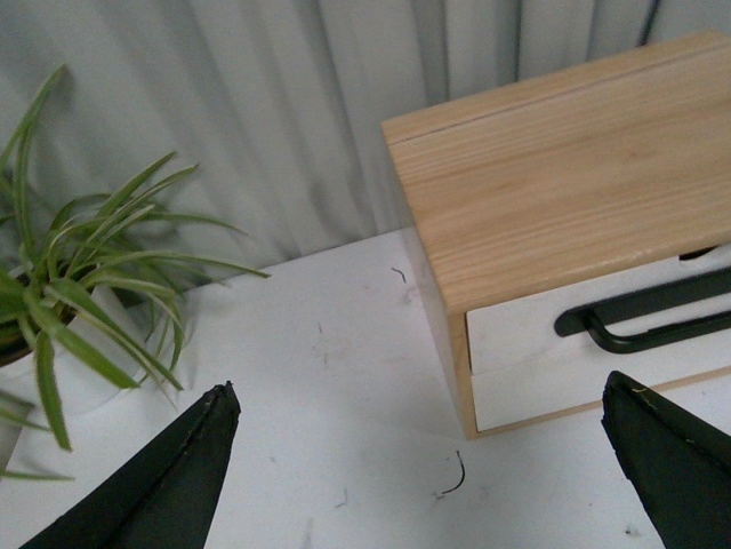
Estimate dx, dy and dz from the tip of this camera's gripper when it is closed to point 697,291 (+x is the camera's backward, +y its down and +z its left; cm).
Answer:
(-19.1, -1.5, -20.6)

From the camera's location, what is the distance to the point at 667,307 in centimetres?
29.8

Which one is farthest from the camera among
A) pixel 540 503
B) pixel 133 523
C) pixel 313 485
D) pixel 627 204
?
pixel 313 485

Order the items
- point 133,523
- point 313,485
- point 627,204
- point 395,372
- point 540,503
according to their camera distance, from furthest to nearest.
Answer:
point 395,372, point 313,485, point 540,503, point 627,204, point 133,523

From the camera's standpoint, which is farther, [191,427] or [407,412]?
[407,412]

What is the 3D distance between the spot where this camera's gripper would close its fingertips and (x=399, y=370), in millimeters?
435

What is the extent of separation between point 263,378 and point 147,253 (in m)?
0.216

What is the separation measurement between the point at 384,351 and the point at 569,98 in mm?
333

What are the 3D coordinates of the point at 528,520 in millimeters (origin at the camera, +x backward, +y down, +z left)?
(-388, 205, -140)

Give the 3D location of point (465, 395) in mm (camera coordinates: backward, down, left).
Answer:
(-366, 91, -80)

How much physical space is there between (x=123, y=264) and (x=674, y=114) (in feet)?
1.949

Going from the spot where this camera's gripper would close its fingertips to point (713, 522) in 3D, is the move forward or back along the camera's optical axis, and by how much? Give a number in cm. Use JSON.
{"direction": "back", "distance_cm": 2.9}

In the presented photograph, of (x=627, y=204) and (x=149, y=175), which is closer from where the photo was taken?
(x=627, y=204)

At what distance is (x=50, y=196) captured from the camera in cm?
53.6

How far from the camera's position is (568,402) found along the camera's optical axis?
1.321 ft

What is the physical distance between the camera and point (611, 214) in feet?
1.016

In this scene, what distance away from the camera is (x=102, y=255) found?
1.803ft

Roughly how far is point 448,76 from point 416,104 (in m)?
0.047

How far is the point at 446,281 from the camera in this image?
1.000ft

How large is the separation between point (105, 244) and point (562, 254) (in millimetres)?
512

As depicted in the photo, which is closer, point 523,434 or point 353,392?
point 523,434

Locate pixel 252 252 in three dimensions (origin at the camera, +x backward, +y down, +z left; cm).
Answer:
(-66.0, -4.2, 16.2)

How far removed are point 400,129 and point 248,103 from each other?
17.6 cm

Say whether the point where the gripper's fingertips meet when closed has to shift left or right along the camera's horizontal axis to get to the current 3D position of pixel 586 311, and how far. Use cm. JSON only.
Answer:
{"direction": "right", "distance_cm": 13.8}

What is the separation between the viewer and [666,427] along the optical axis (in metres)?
0.080

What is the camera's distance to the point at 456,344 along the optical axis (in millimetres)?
315

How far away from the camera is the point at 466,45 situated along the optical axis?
0.492m
